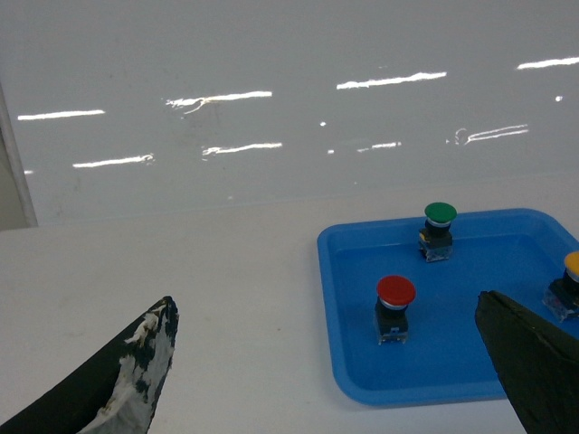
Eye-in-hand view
Q: Could you estimate how far the surface at <135, 223> is from the camera? Report lengths in m.
A: 0.643 metres.
Q: How far does the surface at <288, 420> lie from the point of view of this shot? Report lengths in m.
A: 0.347 metres.
Q: Looking at this photo, is the surface at <242, 142> or the surface at <400, 283> farther from where the picture was taken?
A: The surface at <242, 142>.
Q: I want to know how far the surface at <346, 297> is from the camera. Report lengths in m.
A: 0.456 metres.
Q: What is the distance between the camera and the surface at <313, 420>? Report lengths in m.
A: 0.344 metres.
Q: I'm wondering how far the surface at <242, 142> is from the surface at <400, 283>. Report lengths in m.
A: 0.398 metres.
Q: Estimate the camera's range to the surface at <285, 117>. Report lengths in m.
A: 0.630 metres.
